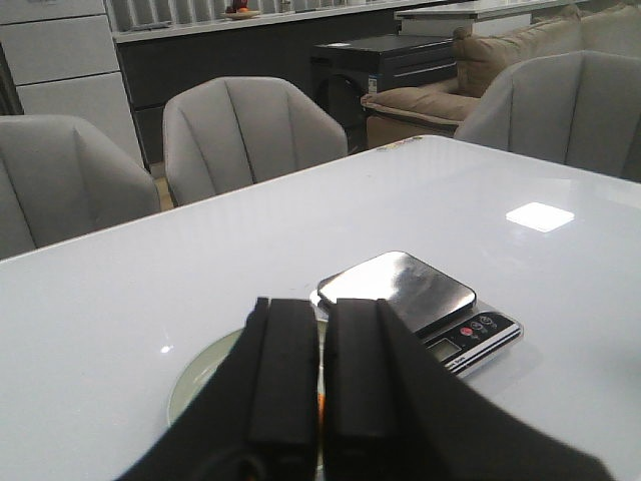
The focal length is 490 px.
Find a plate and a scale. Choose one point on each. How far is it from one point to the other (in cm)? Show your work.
Plate: at (205, 363), depth ≈ 49.6 cm
Scale: at (459, 328), depth ≈ 50.6 cm
Difference across the image ≈ 26.0 cm
Depth difference = 50.6 - 49.6 = 1.0 cm
Distance = sqrt(difference across the image^2 + depth difference^2) = sqrt(26.0^2 + 1.0^2) = 26.0 cm
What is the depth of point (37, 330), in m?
0.61
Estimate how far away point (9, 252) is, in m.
1.03
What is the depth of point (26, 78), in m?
2.82
